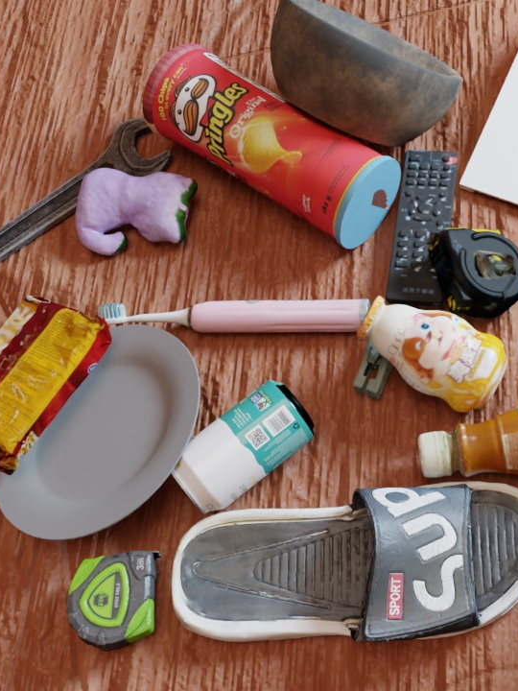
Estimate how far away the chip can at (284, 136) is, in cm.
73.8
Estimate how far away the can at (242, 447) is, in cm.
64.3
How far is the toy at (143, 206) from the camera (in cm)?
75.0
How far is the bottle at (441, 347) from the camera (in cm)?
65.0
